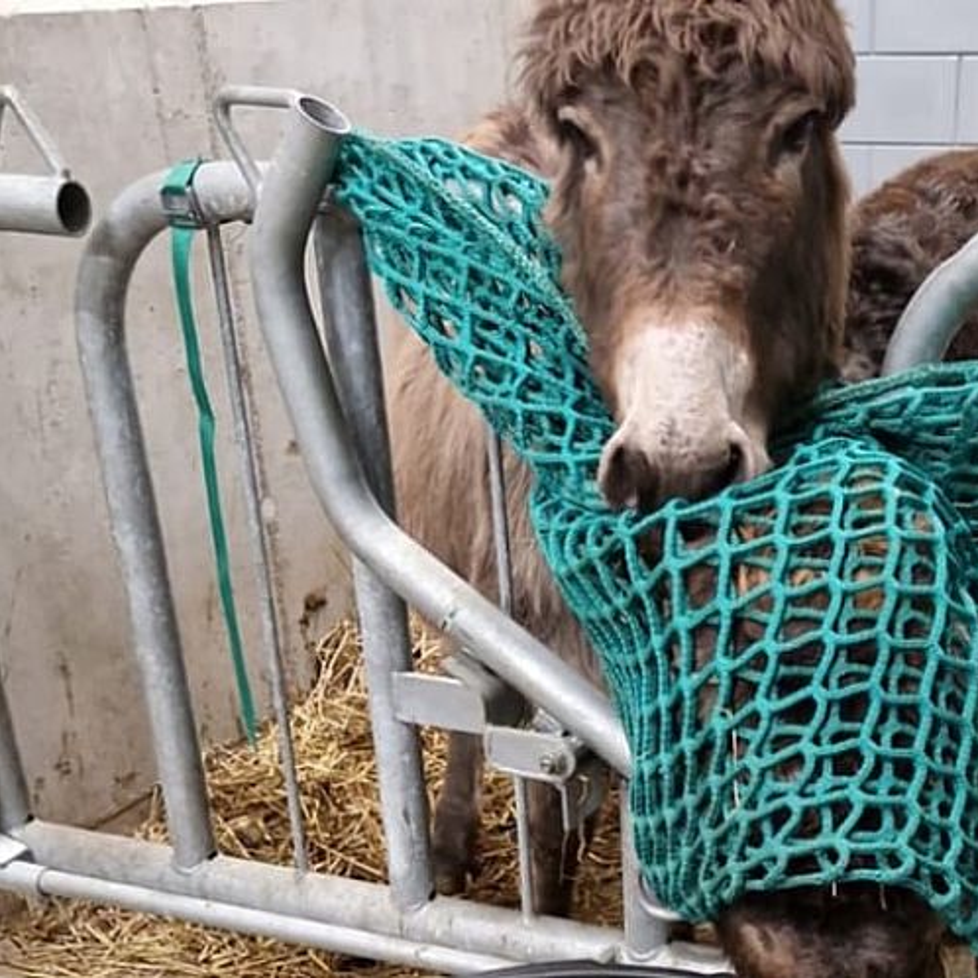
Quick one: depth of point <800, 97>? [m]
around 1.85 m

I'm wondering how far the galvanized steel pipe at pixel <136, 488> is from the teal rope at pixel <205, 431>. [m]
around 0.12 m

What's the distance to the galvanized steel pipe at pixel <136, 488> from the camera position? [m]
around 2.07 m

